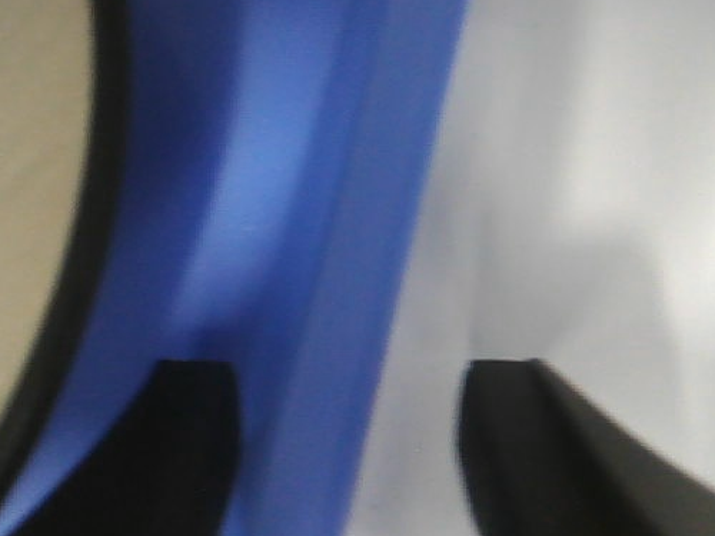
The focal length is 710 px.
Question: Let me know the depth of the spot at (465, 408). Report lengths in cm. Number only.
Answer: 10.6

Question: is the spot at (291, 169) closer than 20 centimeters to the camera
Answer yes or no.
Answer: Yes

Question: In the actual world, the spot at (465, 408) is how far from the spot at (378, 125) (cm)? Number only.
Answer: 5.2

